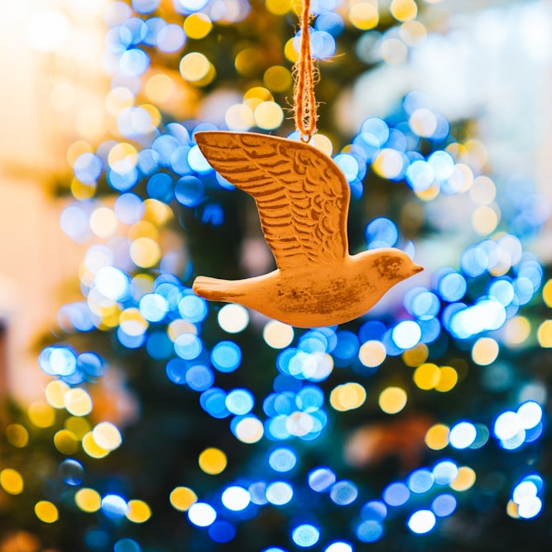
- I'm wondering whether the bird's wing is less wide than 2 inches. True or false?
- true
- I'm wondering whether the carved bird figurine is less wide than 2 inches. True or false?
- false
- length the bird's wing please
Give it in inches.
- approx. 3.0 inches
